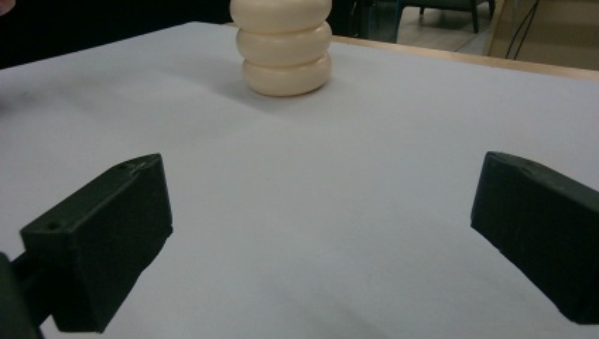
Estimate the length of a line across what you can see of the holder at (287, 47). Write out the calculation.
Real size ~ 9.4 cm
Edges: (238, 48), (328, 48)
Size in the image = 328 - 238 = 90 px
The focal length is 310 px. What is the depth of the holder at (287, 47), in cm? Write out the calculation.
Distance = focal length * real size / size in the image = 310 * 9.4 / 90 = 32.4 cm
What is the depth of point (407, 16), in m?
3.632
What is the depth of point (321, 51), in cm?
31.4
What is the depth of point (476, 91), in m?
0.313
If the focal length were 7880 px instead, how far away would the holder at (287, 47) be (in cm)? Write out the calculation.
Distance = focal length * real size / size in the image = 7880 * 9.4 / 90 = 823.0 cm
